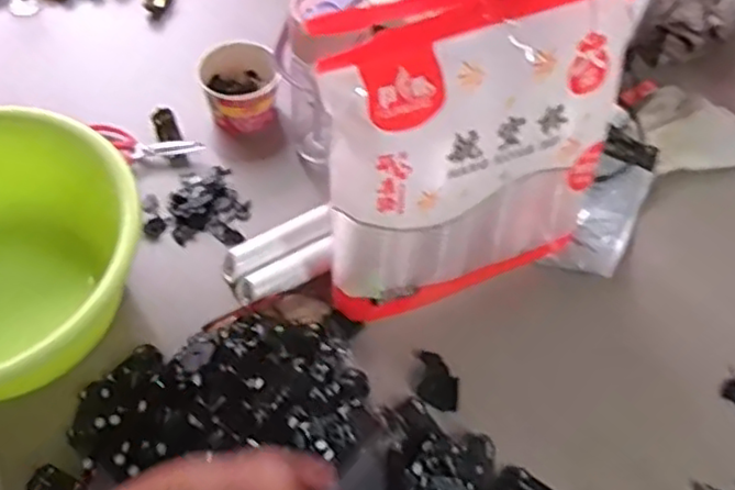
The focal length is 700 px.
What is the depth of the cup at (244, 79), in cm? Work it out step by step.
Endpoints: (238, 40), (238, 134)
True size: about 11.2 cm
Apparent size = 134 - 40 = 94 px
Depth = focal length * true size / apparent size = 700 * 11.2 / 94 = 83.4 cm
